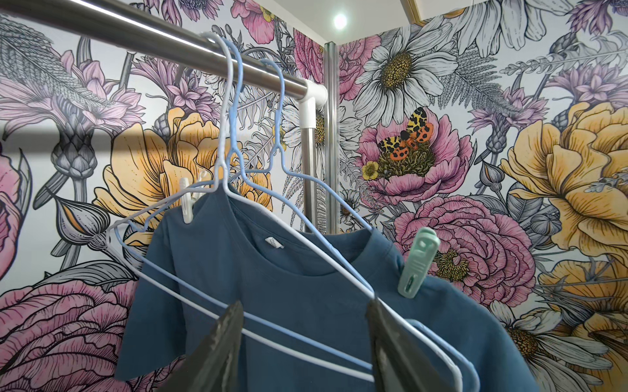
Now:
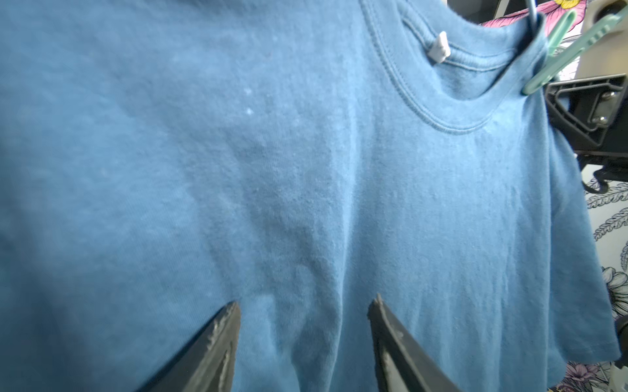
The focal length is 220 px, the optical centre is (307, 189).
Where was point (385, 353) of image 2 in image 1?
on the gripper
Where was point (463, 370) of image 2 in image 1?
out of view
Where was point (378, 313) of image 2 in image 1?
on the gripper
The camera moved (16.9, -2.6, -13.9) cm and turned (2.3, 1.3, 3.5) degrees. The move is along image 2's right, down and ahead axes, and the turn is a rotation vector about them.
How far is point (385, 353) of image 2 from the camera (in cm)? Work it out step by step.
In image 1: it moves with the camera, so can't triangulate
Estimated depth ≈ 8.2 cm
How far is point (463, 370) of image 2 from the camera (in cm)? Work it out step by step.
In image 1: out of view, so can't triangulate
Estimated depth ≈ 18.6 cm
